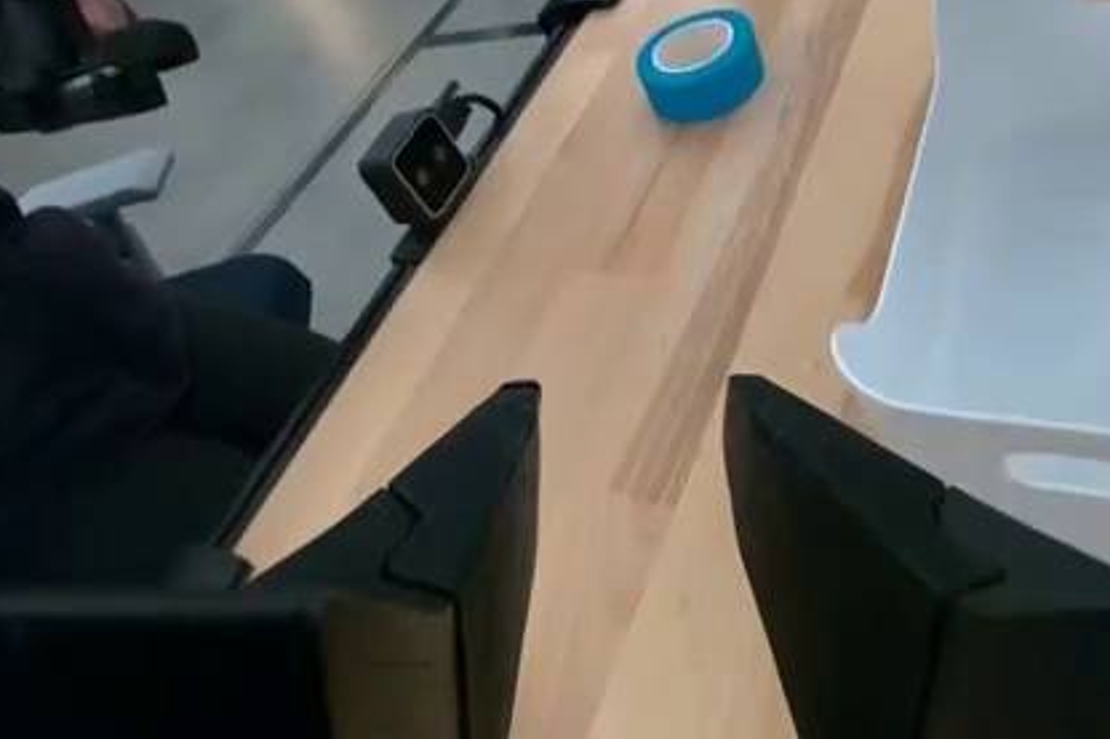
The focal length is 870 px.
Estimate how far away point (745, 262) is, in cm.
36.2
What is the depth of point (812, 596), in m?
0.079
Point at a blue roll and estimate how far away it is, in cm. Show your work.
Position in the image: (697, 60)
Endpoints: (640, 85), (758, 51)
Span in pixels = √((758 − 640)² + (85 − 51)²) = 123 px
True span ≈ 6.0 cm
Distance = focal length × true span ÷ span in pixels = 870 × 6.0 ÷ 123 = 42.4 cm
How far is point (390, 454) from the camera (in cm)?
37.4
